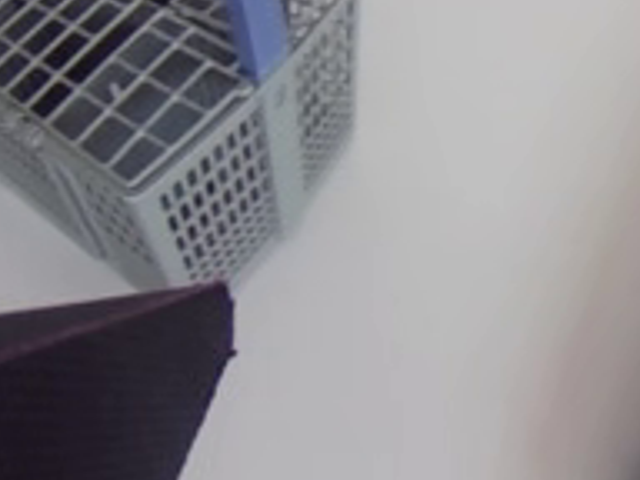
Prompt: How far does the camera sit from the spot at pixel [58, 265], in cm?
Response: 37.2 cm

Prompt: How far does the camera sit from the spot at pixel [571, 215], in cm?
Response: 37.5 cm

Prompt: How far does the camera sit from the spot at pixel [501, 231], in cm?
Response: 37.3 cm

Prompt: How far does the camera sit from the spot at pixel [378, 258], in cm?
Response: 36.8 cm

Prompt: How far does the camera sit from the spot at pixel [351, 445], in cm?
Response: 32.2 cm

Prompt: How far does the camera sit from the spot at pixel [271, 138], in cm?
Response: 30.4 cm

